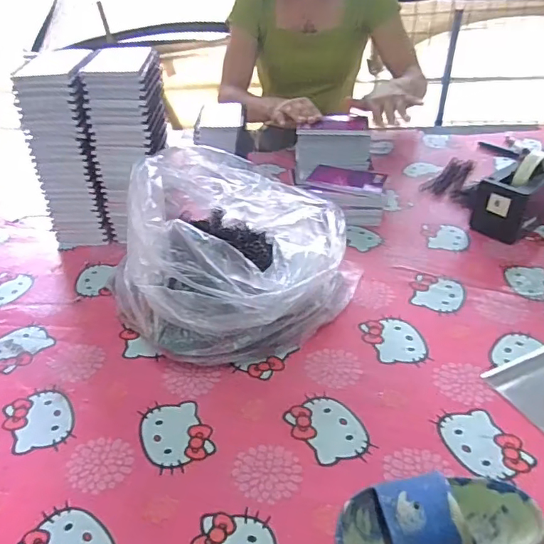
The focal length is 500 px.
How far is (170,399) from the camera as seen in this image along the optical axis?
1.888 feet

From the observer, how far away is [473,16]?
167.1 centimetres

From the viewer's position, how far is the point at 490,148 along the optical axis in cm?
114.6

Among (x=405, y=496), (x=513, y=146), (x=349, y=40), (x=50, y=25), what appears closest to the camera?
(x=405, y=496)

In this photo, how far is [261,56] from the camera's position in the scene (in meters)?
1.291

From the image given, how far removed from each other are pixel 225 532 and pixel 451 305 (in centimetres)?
43.3

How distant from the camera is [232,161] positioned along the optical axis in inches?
27.69

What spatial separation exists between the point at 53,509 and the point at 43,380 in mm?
170

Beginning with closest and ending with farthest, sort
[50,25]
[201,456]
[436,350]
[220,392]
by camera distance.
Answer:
[201,456], [220,392], [436,350], [50,25]

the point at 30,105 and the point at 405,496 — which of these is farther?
the point at 30,105

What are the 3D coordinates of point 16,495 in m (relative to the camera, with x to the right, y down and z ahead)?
(-0.251, 0.218, 0.480)

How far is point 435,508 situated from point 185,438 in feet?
0.818

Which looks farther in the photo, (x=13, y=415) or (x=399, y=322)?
(x=399, y=322)

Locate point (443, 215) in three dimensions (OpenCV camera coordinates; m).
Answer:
(0.300, -0.101, 0.921)

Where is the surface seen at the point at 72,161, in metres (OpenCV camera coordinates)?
(-0.299, -0.166, 0.729)

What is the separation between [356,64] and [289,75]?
0.189 m

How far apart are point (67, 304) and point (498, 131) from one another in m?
1.036

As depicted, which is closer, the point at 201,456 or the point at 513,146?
the point at 201,456

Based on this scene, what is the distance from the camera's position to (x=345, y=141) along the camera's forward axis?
3.202ft

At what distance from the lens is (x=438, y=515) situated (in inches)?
16.78

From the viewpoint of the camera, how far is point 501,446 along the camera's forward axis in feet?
1.781

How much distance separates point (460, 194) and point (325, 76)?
0.539 metres

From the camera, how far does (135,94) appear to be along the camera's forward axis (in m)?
0.698
